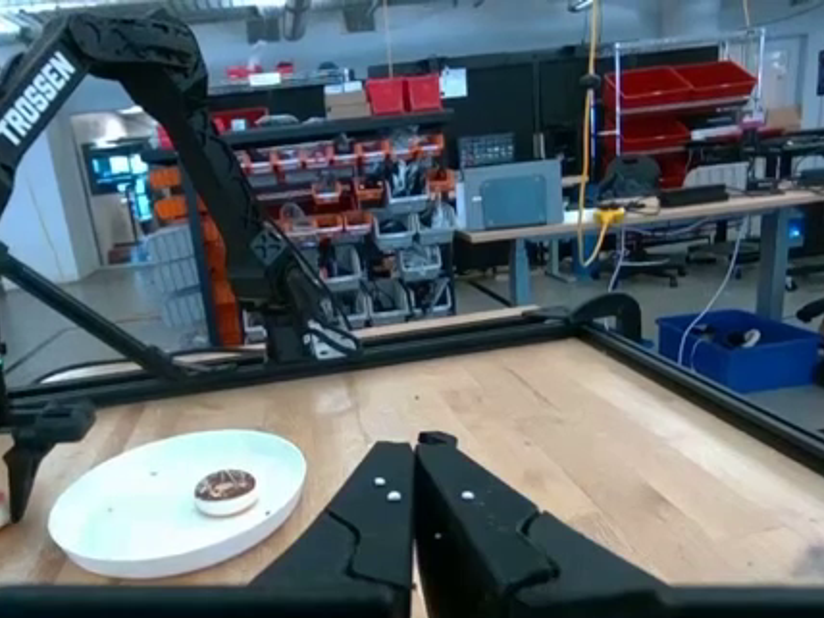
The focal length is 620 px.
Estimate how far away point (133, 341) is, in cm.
71.9
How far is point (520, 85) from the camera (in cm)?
350.4
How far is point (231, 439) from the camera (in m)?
0.556
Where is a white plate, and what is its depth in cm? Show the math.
Pixel: (129, 528)
Opposite edges: (52, 536), (304, 473)
Size in the image = sqrt((304 - 52)^2 + (536 - 473)^2) = 260 px
Actual size: about 18.1 cm
Depth = focal length * actual size / size in the image = 620 * 18.1 / 260 = 43.2 cm
